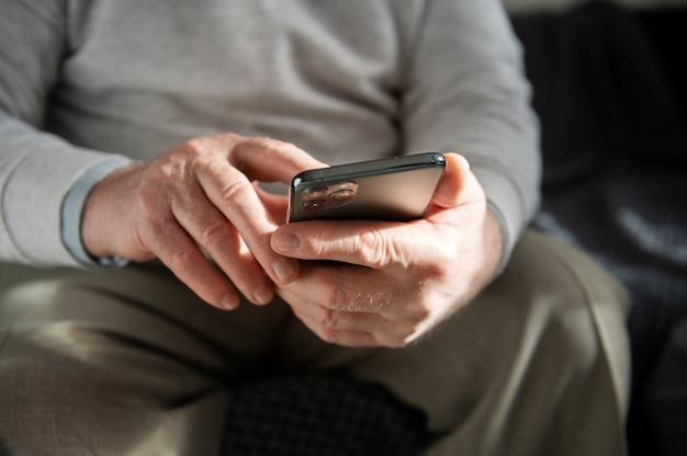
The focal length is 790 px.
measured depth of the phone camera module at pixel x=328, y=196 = 355 mm
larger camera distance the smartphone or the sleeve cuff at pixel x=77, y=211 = The sleeve cuff
